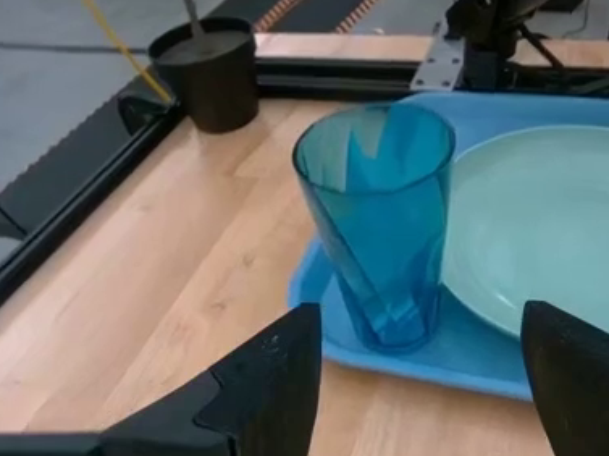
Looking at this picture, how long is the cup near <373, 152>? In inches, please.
I'd guess 6 inches.

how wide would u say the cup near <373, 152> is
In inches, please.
3 inches or so.

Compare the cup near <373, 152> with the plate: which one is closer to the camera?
The cup is closer to the camera.

